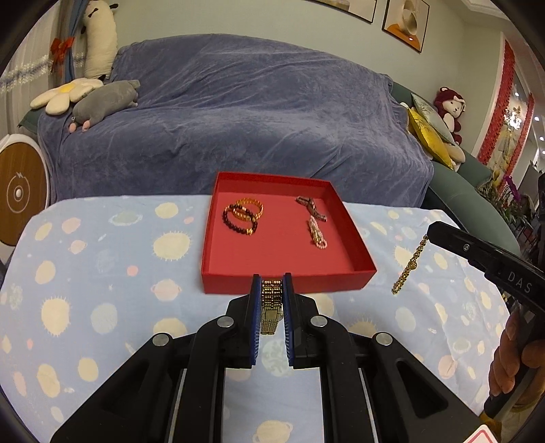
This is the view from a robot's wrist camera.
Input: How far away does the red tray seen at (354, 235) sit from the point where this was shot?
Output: 13.4 inches
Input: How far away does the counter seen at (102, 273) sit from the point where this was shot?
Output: 9.4 inches
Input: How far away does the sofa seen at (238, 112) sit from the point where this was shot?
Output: 34.9 inches
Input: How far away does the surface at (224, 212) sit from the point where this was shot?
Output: 14.7 inches
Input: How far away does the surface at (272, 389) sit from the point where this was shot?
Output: 7.3 inches
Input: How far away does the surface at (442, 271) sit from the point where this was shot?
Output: 14.7 inches
